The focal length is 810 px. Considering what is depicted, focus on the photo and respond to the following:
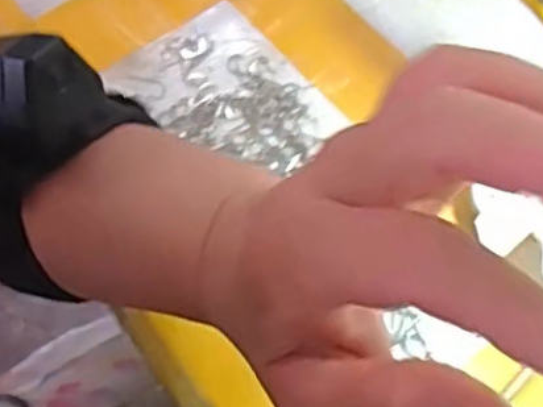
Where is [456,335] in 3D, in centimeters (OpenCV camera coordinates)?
(7.6, 5.3, 35.0)

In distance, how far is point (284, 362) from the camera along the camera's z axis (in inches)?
7.93

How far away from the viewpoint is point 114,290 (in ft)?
0.920

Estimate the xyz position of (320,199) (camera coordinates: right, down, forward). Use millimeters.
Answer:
(11, -2, 181)

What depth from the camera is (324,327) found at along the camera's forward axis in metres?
0.190

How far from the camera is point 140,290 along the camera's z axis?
10.70 inches

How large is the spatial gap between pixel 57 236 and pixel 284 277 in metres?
0.117

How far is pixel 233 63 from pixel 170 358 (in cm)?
15.0

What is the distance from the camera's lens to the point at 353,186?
0.569ft

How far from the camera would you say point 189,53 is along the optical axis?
411 millimetres

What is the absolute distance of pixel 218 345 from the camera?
343mm

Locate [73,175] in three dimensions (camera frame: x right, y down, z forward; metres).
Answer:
(-0.066, -0.010, 0.269)

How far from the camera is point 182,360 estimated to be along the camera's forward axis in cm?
34.4

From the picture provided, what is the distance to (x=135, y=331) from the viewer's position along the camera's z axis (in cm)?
35.1
